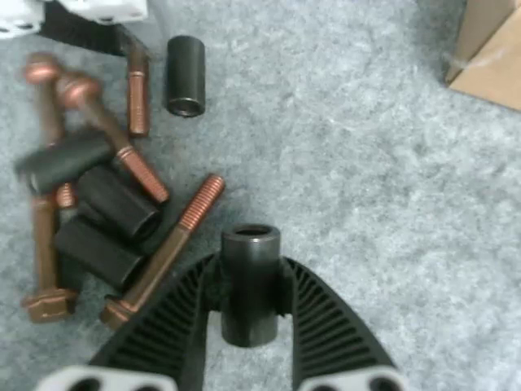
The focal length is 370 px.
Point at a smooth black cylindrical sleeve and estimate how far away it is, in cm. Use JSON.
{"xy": [185, 89], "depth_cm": 16.4}
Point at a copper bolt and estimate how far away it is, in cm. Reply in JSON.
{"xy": [118, 309], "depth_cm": 13.9}
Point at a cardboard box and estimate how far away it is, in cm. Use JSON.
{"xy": [485, 63], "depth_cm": 15.8}
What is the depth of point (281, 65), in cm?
18.3
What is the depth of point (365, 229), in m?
0.16
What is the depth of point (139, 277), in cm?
14.6
